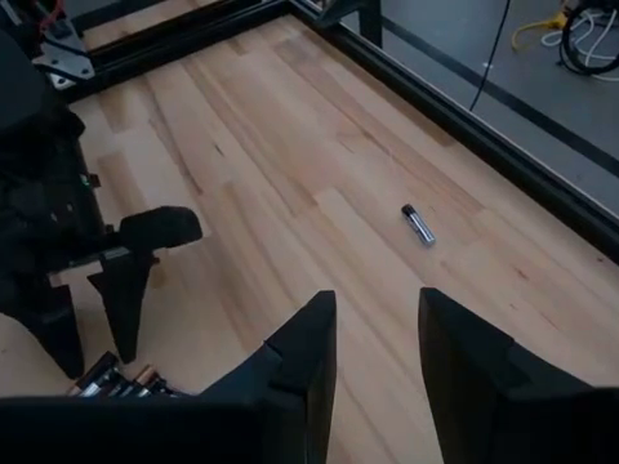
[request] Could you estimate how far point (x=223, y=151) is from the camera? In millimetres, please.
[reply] about 450mm
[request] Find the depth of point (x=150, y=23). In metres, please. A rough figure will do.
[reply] about 0.64m
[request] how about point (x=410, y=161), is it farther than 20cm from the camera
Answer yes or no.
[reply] yes
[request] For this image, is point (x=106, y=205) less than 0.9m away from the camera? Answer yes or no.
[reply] yes
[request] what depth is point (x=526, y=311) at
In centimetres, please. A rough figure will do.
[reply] about 30cm
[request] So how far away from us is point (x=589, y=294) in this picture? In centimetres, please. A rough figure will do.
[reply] about 30cm
